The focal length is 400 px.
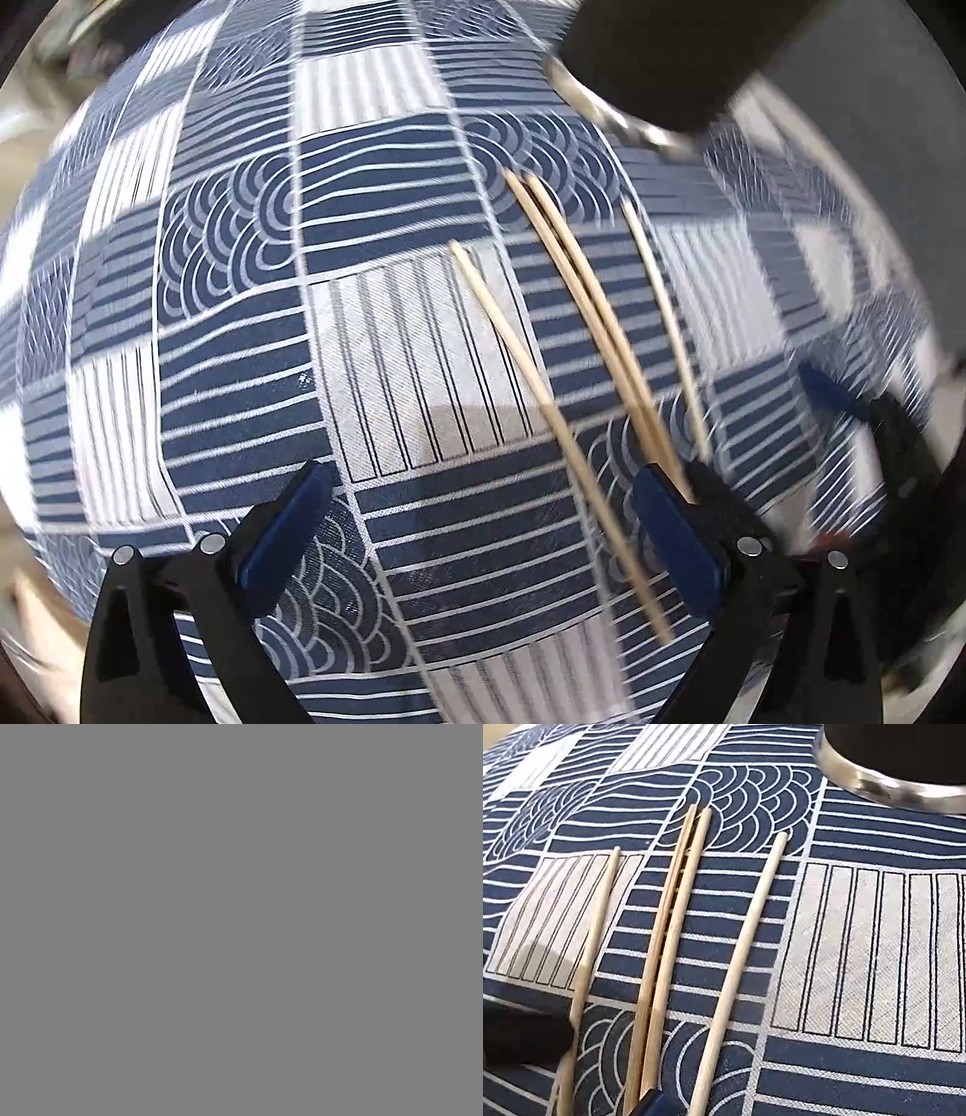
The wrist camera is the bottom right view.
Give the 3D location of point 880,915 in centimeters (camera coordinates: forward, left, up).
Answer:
(13.8, -5.6, 0.2)

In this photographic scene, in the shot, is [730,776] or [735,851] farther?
[730,776]

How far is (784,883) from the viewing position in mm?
158

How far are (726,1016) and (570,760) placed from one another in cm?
26.6

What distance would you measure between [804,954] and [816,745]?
0.136 meters

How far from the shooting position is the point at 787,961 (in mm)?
137

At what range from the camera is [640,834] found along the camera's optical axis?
0.662 feet

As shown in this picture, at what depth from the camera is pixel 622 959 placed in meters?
0.156

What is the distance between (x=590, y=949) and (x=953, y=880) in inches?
5.91

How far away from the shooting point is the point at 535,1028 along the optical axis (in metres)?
0.109

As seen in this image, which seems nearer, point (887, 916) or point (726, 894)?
point (887, 916)

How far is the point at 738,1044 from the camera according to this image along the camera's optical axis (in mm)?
123

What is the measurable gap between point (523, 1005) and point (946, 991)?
168 millimetres

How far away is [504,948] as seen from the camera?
7.18 inches

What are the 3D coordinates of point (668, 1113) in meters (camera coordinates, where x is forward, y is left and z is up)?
(0.105, 0.018, -0.053)

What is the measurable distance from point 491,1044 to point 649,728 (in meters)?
0.265

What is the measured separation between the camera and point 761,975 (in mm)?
136

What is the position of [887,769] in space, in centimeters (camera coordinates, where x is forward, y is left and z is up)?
(17.0, -7.2, 7.3)

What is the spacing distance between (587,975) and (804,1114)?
9.9 centimetres

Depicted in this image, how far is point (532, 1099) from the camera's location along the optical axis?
131 mm

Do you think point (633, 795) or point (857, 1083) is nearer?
point (857, 1083)

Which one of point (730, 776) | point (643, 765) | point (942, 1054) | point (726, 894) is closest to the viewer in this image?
point (942, 1054)

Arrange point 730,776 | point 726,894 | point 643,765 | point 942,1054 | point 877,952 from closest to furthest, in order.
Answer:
point 942,1054 → point 877,952 → point 726,894 → point 730,776 → point 643,765
